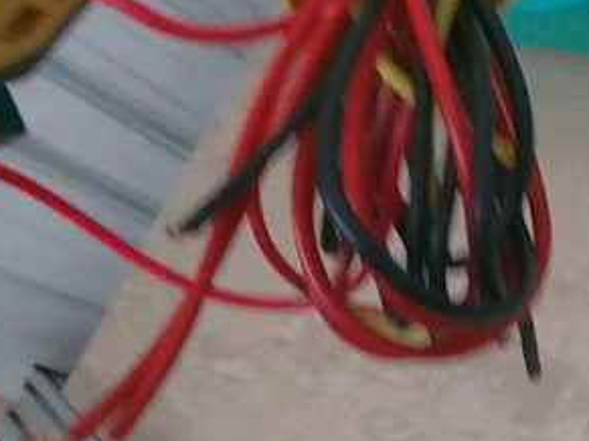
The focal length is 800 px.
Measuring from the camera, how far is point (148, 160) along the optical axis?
78.8cm

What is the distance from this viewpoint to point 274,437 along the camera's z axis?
0.523m

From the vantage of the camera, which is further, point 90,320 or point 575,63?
point 90,320

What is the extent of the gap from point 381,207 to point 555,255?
1.077 ft

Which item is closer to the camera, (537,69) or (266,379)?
(537,69)

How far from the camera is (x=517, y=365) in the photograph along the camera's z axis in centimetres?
41.9

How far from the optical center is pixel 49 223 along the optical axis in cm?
74.9

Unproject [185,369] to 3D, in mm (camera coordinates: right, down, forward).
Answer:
(-82, 113, 618)

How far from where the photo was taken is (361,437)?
0.473m

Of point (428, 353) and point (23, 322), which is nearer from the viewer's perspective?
point (428, 353)

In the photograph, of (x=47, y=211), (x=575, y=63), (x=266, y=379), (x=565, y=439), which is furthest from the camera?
(x=47, y=211)

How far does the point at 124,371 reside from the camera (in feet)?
2.211

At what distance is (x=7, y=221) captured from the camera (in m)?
0.729

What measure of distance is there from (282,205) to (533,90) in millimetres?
215

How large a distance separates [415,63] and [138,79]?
663 millimetres

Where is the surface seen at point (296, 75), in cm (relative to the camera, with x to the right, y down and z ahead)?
(0.1, -2.3, 13.0)

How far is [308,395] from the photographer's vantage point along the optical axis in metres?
0.517

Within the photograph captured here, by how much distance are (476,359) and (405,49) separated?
1.105 feet

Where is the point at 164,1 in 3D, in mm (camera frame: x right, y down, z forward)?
(-117, -202, 756)

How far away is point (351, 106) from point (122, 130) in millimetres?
664

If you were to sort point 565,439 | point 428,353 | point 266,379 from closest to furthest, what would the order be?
point 428,353 < point 565,439 < point 266,379

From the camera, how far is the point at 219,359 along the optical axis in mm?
594
